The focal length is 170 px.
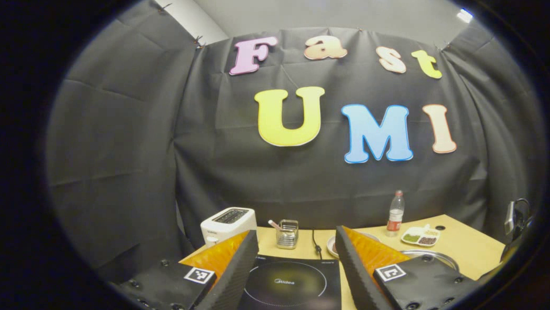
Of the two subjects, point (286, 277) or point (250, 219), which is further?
point (250, 219)

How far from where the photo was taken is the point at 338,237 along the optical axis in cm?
12.5

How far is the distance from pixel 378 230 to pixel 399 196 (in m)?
0.219

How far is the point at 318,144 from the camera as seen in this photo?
2.543 ft

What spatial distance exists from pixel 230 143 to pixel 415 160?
97.0 centimetres

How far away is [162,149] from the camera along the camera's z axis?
790 mm

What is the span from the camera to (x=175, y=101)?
0.882m

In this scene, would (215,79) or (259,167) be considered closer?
(259,167)

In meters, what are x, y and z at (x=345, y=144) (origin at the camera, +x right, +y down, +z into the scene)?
(0.330, -0.056, 0.746)

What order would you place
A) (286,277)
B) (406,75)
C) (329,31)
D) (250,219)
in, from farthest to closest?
(329,31)
(406,75)
(250,219)
(286,277)

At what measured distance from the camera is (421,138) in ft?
2.082

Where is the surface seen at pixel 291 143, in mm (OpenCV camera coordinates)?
(80, -64, 800)

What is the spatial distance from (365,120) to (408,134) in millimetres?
261

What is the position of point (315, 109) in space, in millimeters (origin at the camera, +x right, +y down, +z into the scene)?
(197, -255, 789)

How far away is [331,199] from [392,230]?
0.342 metres

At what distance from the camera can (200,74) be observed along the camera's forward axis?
37.59 inches

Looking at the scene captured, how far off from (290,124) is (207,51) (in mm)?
984

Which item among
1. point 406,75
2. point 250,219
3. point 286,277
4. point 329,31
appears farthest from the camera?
point 329,31

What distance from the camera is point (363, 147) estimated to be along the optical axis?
0.729 metres

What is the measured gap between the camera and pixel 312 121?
2.581ft

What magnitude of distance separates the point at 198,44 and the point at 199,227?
161.9 centimetres

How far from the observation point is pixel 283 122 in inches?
32.94

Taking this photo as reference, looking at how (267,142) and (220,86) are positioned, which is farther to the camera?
(220,86)
